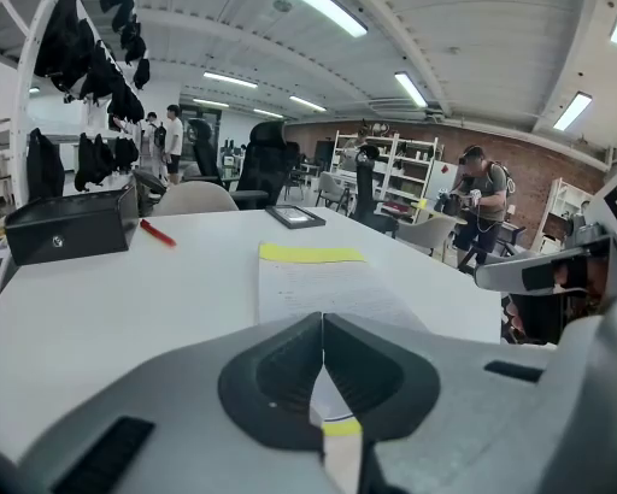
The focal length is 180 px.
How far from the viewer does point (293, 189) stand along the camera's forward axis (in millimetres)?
4311

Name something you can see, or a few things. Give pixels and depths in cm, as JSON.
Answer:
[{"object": "book", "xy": [319, 278], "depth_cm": 24.8}]

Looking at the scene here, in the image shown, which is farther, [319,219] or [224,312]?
[319,219]

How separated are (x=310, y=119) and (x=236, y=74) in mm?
2360

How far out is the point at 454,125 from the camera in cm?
268.2

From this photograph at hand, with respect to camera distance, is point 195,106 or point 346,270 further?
point 195,106

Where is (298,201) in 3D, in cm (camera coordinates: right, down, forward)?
(-21.0, -90.2, 354.9)

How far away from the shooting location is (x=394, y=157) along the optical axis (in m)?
3.604

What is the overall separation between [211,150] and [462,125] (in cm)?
457.4

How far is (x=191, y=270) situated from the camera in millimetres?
234

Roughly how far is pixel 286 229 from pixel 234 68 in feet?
14.954

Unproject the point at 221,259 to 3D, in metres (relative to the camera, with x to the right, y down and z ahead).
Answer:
(-0.135, 0.022, 0.270)

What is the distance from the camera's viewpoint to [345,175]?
2.703 metres

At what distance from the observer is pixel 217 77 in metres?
2.494

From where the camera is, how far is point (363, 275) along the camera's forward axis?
27.1 centimetres

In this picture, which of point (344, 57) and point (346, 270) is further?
point (344, 57)

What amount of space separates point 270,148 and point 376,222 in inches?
40.59

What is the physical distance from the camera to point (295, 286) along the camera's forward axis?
0.227m
